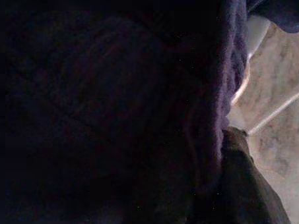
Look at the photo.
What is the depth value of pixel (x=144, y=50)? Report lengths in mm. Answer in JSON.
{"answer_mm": 101}
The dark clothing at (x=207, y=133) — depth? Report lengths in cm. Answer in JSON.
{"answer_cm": 6.5}
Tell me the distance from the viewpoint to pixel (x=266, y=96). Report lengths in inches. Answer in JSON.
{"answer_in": 33.2}
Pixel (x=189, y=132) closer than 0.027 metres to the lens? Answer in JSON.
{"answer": false}
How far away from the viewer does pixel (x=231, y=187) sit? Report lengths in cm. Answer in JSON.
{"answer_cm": 5.9}
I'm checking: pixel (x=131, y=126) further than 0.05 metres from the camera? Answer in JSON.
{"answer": true}
